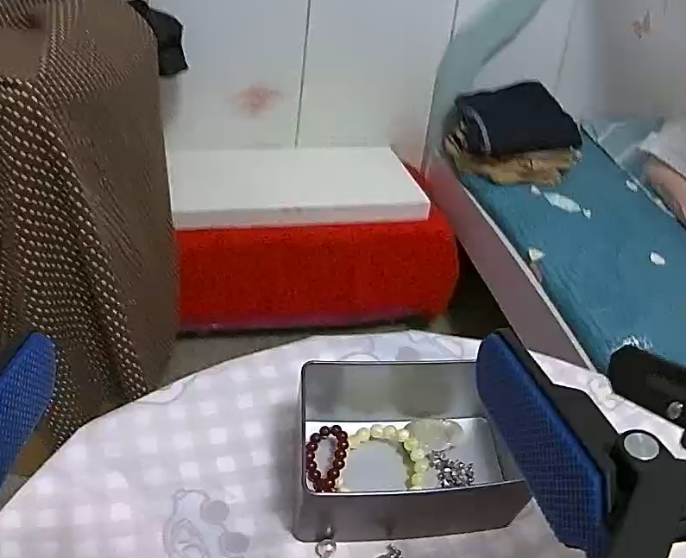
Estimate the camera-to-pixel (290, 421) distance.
~14.3 inches
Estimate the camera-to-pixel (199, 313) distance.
~47.7 inches
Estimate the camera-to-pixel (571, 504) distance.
~3.0 inches
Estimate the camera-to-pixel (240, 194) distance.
~46.2 inches
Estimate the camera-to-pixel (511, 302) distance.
~43.7 inches
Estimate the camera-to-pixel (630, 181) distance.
~53.1 inches
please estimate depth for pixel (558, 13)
~51.0 inches
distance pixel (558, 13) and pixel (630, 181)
~20.4 inches
